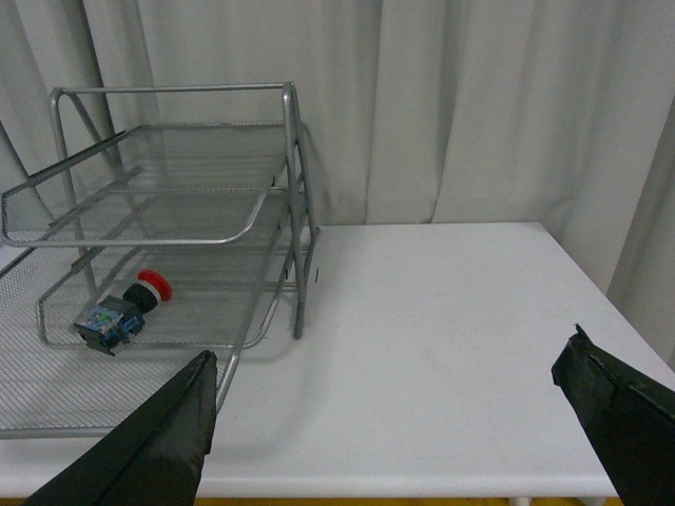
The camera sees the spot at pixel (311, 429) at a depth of 0.386m.
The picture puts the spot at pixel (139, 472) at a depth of 0.068m.
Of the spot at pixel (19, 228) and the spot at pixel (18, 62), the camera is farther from the spot at pixel (18, 62).
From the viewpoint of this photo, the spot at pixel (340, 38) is 0.557m away.
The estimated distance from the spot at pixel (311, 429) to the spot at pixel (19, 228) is 0.340m.
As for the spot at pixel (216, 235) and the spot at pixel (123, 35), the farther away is the spot at pixel (123, 35).
